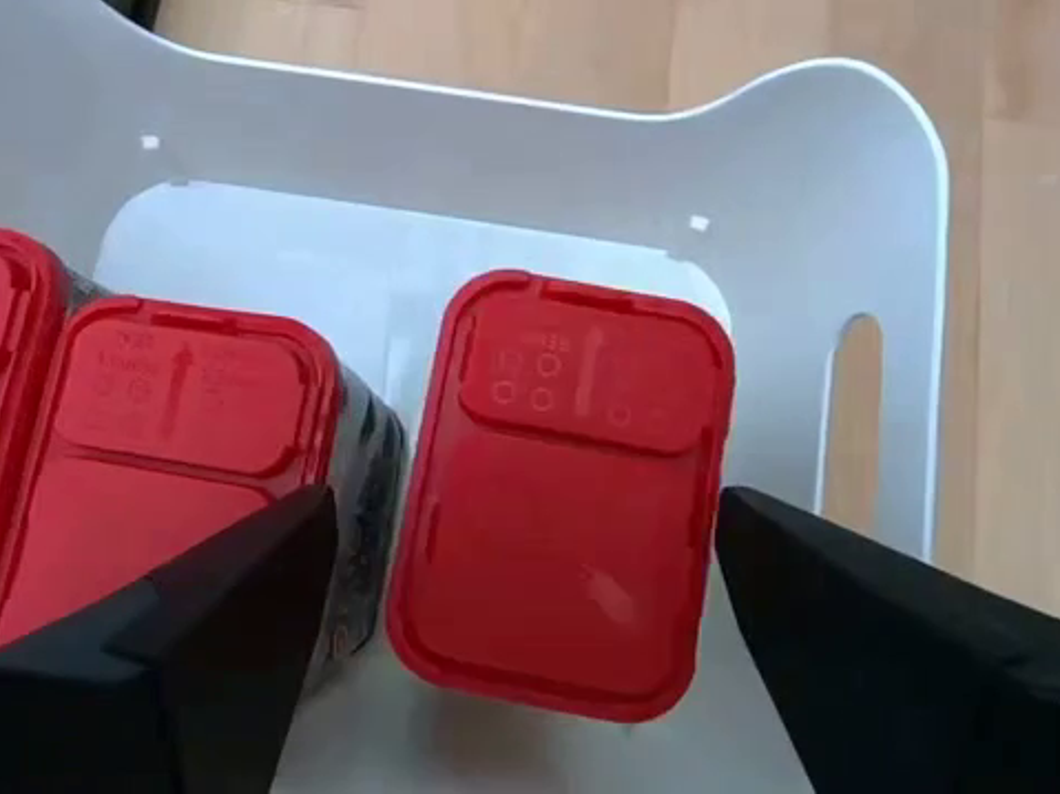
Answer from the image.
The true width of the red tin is 4.5 cm.
